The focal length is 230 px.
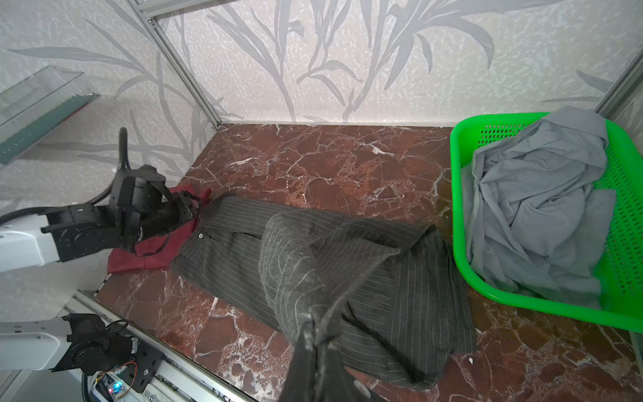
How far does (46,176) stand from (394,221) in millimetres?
891

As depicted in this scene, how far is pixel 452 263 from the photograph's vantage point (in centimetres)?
42.3

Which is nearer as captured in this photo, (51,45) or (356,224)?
(356,224)

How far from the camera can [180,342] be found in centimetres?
50.6

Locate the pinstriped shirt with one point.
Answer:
(331, 265)

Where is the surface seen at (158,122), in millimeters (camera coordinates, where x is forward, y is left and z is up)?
(817, 558, 270)

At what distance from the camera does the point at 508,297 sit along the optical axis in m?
0.32

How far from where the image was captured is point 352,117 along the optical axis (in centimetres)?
76.9

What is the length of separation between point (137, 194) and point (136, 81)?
0.56m

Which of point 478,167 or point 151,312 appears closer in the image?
point 478,167

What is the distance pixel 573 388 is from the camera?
0.32m

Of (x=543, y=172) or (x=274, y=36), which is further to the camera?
(x=274, y=36)

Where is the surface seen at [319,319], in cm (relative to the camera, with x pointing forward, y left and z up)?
(9.2, -0.3, -4.5)

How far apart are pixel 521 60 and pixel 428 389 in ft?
2.13

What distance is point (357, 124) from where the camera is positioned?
0.74 meters

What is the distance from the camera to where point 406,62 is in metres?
0.58

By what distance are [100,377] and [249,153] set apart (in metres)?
0.66

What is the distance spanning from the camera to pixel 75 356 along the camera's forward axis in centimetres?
40.8
